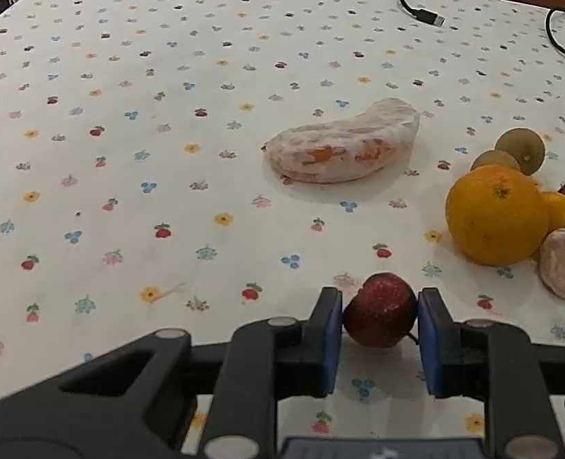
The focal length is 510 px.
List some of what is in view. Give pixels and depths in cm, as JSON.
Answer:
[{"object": "small red fruit", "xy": [380, 310], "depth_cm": 14.2}]

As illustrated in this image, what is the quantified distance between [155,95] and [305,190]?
0.111 metres

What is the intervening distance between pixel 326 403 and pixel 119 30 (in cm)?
29.6

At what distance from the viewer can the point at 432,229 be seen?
0.217 meters

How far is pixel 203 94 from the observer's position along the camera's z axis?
280mm

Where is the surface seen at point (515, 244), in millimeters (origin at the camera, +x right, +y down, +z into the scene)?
(91, 7, 188)

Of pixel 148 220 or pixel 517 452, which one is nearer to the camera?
pixel 517 452

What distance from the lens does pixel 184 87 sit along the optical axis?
284 millimetres

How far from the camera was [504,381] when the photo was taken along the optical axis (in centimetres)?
7.6

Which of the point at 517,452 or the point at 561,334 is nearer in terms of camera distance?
the point at 517,452

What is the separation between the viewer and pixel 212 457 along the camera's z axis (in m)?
0.063

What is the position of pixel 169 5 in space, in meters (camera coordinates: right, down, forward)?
(-0.096, -0.174, 0.376)

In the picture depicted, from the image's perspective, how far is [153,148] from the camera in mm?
242

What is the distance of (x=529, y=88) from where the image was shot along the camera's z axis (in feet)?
1.075

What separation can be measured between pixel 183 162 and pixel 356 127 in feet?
0.275

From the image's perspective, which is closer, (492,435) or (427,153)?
(492,435)

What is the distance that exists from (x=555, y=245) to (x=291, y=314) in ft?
0.372

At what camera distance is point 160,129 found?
0.254 metres
